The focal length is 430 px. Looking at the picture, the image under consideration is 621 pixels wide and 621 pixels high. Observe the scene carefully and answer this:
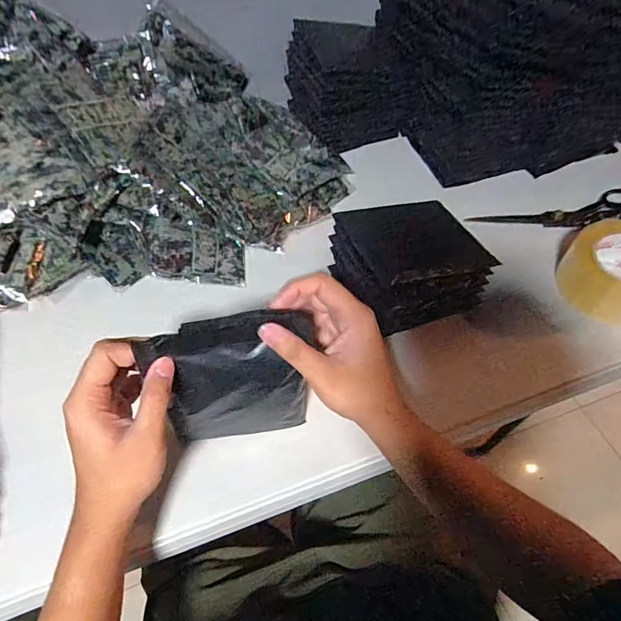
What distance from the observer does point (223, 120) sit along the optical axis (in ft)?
2.19

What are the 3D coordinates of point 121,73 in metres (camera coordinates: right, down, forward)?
(-0.251, -0.301, 0.621)

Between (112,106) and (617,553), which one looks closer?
(112,106)

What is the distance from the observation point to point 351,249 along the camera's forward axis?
54.5 centimetres

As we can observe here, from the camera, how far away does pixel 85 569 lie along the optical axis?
271mm

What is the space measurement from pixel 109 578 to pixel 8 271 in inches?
15.76

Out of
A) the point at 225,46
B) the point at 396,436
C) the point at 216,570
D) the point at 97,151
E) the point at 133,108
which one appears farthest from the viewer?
the point at 225,46

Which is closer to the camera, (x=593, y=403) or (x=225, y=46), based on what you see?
(x=225, y=46)

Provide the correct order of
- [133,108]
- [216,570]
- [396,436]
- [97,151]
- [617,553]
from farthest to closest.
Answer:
[617,553] → [133,108] → [97,151] → [216,570] → [396,436]

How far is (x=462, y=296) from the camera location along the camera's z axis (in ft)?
1.66

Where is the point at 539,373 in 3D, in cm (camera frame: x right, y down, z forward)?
(27.4, 8.3, 52.8)

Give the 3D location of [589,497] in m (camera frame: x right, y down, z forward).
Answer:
(0.804, 0.549, 1.215)

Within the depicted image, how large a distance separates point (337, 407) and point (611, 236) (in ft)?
1.52

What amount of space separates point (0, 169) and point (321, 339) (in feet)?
1.38

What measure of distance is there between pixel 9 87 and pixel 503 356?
671 millimetres

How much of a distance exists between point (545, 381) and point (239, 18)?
64.0cm

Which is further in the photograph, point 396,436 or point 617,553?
point 617,553

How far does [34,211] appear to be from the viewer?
20.31 inches

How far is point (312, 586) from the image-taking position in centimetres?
45.4

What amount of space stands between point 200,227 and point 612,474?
4.171ft

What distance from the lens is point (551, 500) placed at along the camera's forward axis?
1.28 metres

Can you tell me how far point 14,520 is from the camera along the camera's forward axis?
555mm

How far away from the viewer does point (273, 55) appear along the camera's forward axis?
2.383 feet
